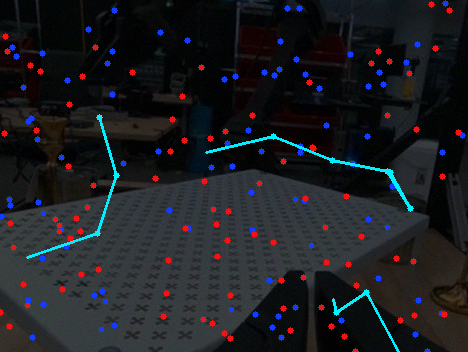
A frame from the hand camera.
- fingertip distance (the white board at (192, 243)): 18.0 cm
